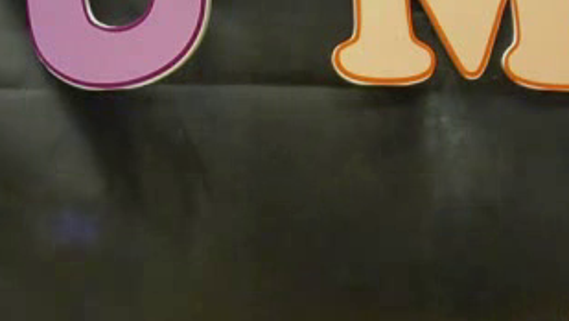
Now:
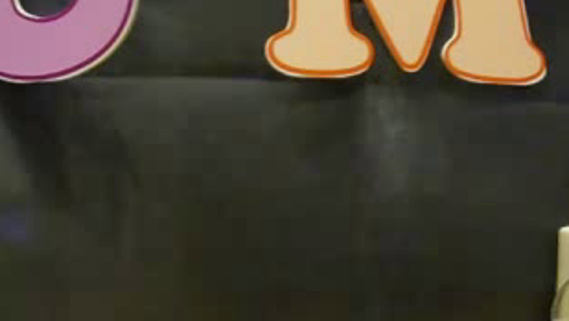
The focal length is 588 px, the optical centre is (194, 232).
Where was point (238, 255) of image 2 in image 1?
[307, 257]
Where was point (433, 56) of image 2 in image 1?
[493, 63]
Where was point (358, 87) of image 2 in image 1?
[421, 94]
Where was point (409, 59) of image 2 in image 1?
[470, 67]
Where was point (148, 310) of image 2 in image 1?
[220, 309]
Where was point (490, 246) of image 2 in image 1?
[550, 248]
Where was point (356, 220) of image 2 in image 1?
[420, 224]
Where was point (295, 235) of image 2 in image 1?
[362, 238]
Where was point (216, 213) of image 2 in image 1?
[286, 216]
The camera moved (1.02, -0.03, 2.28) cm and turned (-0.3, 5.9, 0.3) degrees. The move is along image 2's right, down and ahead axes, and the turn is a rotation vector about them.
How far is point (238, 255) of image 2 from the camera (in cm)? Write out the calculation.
Same point in image 1: (307, 257)
Lens distortion: small
With the camera's turn undone = (307, 257) rotated by (0.3, -5.9, -0.3) degrees = (245, 253)
Disparity in x = 245 - 238 = 7 px, too small to triangulate
Depth: about 60.4 cm
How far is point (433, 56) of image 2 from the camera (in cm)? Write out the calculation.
Same point in image 1: (493, 63)
Lens distortion: too large to triangulate
Depth: about 57.2 cm
